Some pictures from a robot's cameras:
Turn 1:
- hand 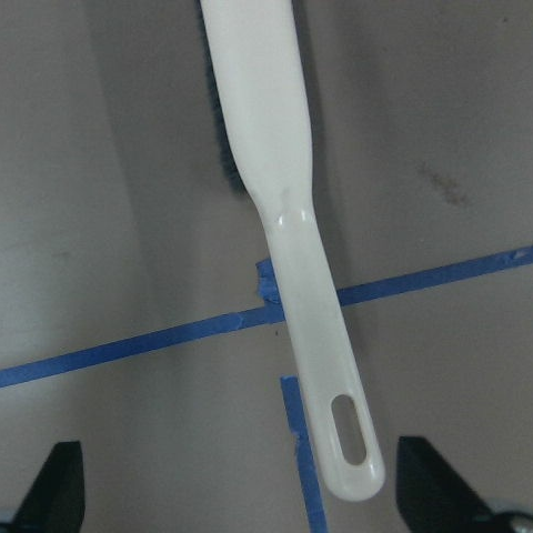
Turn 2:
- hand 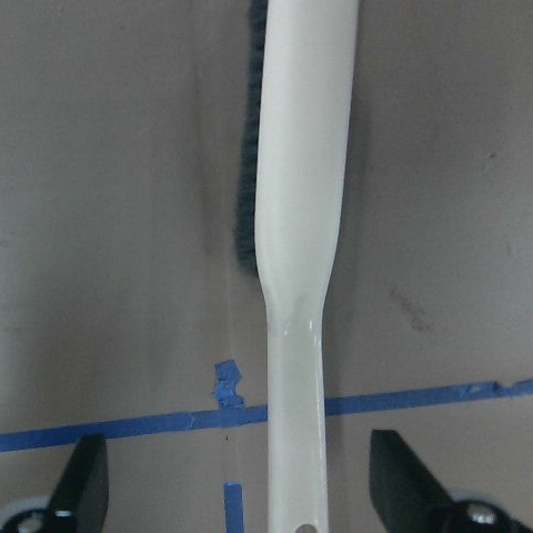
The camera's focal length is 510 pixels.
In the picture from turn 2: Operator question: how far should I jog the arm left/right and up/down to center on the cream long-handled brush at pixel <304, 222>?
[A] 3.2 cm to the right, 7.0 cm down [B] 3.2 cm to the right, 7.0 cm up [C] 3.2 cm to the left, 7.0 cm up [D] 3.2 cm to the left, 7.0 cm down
B
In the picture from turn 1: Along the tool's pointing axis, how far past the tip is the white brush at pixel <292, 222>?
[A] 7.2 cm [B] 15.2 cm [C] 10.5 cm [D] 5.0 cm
A
